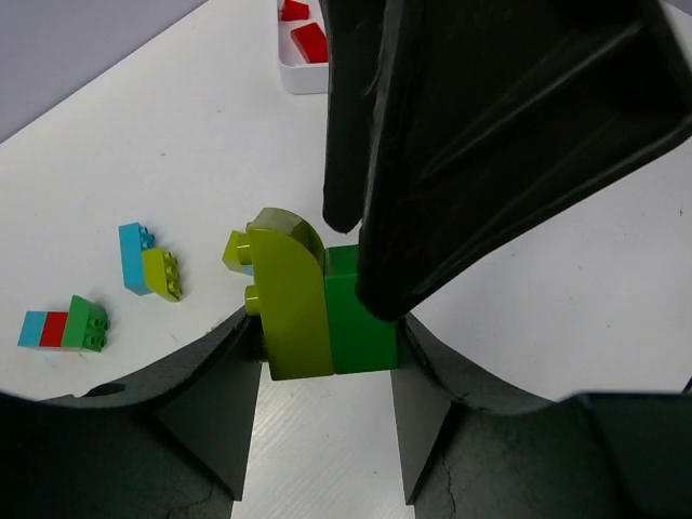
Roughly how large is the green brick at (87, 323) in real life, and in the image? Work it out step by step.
Real size: about 4.2 cm
Opposite edges: (82, 349), (92, 302)
Size in the image = sqrt((92 - 82)^2 + (349 - 302)^2) = 48 px
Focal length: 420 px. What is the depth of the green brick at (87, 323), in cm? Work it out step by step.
Distance = focal length * real size / size in the image = 420 * 4.2 / 48 = 36.8 cm
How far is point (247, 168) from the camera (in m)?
0.46
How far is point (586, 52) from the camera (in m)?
0.08
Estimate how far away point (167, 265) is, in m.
0.40
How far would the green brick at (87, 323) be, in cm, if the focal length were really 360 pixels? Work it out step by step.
Distance = focal length * real size / size in the image = 360 * 4.2 / 48 = 31.5 cm
